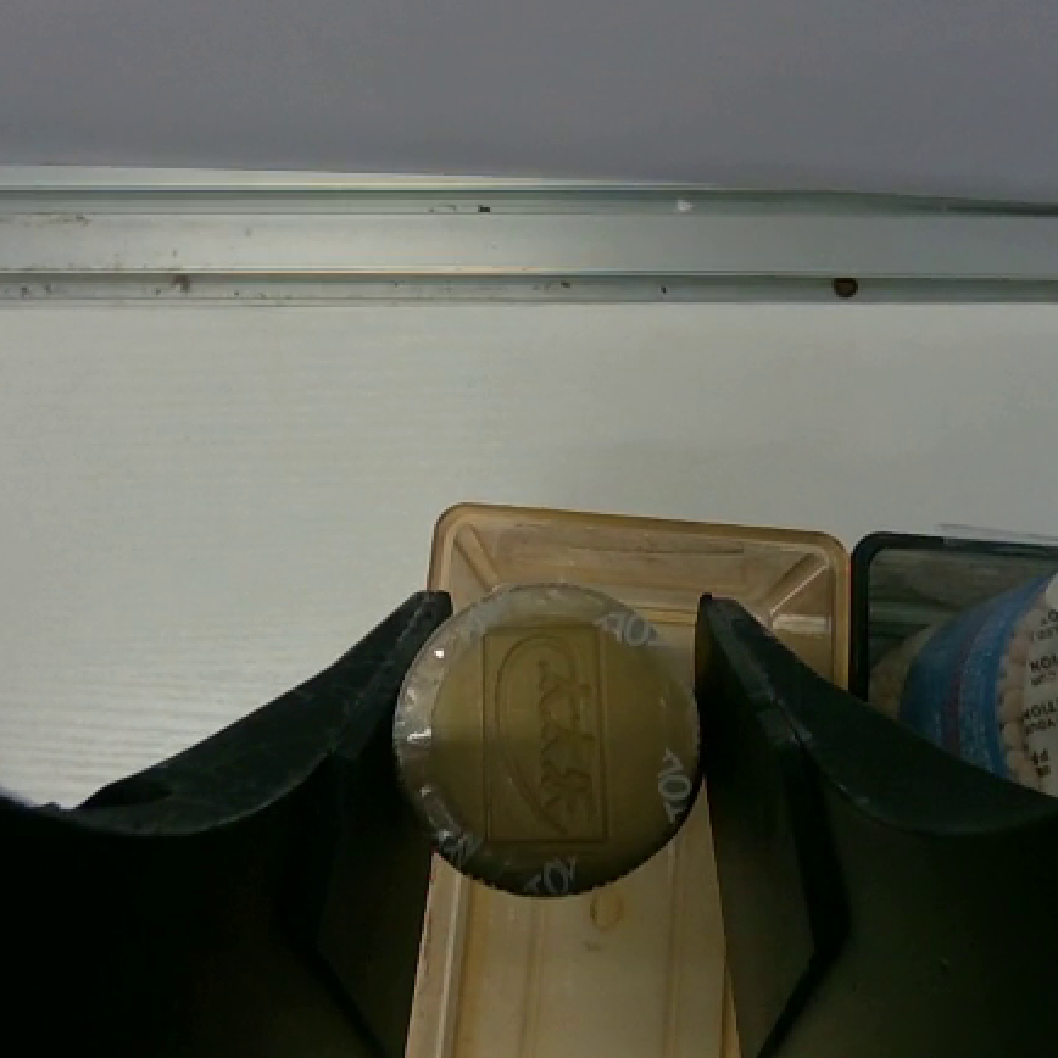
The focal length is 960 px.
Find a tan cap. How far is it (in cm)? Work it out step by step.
Location: (544, 734)
Edge pixels: (546, 586), (546, 893)
Size in the image = 893 − 586 = 307 px
Real size ≈ 2.9 cm
Distance from the camera = focal length × real size ÷ size in the image = 960 × 2.9 ÷ 307 = 9.1 cm
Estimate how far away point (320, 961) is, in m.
0.076
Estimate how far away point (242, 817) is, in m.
0.063
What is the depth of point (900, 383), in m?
0.262
